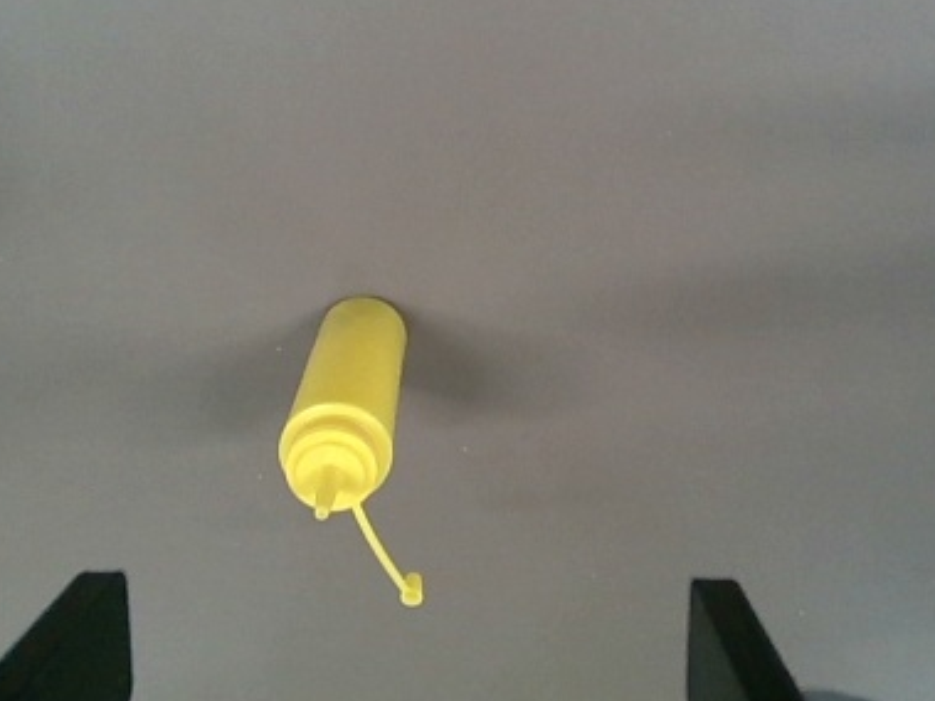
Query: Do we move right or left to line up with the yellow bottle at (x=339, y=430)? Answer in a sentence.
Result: In this image, the yellow bottle at (x=339, y=430) sits on the gripper's left.
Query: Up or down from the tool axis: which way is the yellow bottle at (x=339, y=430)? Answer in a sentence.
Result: For pointing at the yellow bottle at (x=339, y=430), the required vertical shift in the gripper frame is down.
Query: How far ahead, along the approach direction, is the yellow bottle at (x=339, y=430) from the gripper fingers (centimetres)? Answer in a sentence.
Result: The along-axis distance from the fingertips to the yellow bottle at (x=339, y=430) works out to 22.6 centimetres.
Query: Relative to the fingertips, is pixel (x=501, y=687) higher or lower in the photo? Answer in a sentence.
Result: In the photo, pixel (x=501, y=687) appears lower than the fingertips.
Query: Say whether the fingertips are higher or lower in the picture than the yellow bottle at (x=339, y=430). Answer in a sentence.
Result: The fingertips are lower in the picture.
